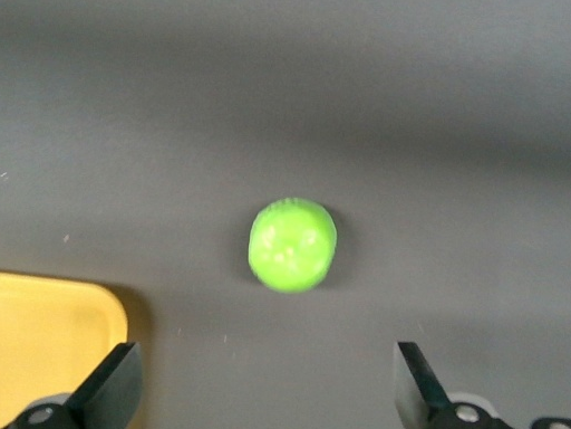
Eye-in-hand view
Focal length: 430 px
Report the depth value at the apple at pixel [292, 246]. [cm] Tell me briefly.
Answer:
31.0cm from the camera.
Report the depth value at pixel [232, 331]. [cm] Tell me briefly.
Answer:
38.5cm from the camera.
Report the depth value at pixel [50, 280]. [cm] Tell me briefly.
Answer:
37.2cm from the camera.
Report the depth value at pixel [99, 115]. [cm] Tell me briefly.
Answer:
37.1cm from the camera.
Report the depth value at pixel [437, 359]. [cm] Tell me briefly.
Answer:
37.9cm from the camera.
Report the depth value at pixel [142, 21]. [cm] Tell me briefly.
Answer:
36.2cm from the camera.
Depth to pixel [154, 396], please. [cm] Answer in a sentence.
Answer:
It's about 39.4cm away.
